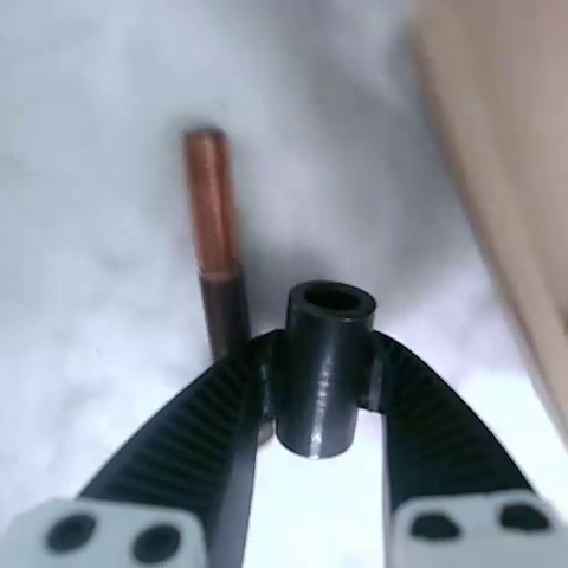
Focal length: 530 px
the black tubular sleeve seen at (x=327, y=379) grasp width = 19 mm
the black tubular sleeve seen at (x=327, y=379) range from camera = 113 mm
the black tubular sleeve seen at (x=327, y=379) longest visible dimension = 40 mm
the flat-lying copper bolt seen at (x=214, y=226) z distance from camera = 112 mm
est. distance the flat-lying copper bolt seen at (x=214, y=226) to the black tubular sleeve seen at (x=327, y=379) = 40 mm
